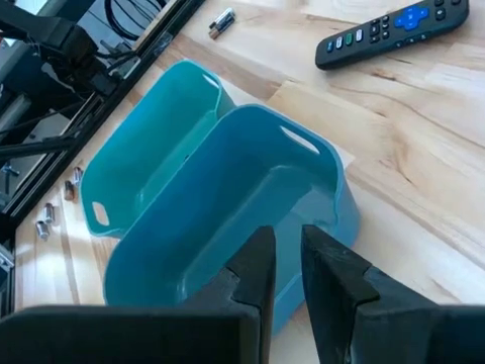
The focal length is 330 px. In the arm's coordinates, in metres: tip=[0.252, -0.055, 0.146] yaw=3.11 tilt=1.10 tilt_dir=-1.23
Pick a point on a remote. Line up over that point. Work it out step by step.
Remote: at (432, 16)
Spot straight below the gripper: (406, 326)
Error right in the picture ≈ 0.092 m
Error up in the picture ≈ 0.238 m
Picture right, in the arm's axes = (cos(yaw), sin(yaw)) = (cos(3.11), sin(3.11)) = (-1.000, 0.032)
Picture up, in the arm's axes = (-sin(yaw), cos(yaw)) = (-0.032, -1.000)
Move = error right × picture right + error up × picture up = 0.092 × (-1.000, 0.032) + 0.238 × (-0.032, -1.000) = (-0.100, -0.235) m
New position = tip + move = (0.252, -0.055) + (-0.100, -0.235) = (0.152, -0.290) m
Distance to move = √((-0.100)² + (-0.235)²) = 0.255 m
Lined up before moving (within 0.02 m)? 0.255 ≥ 0.02, so no
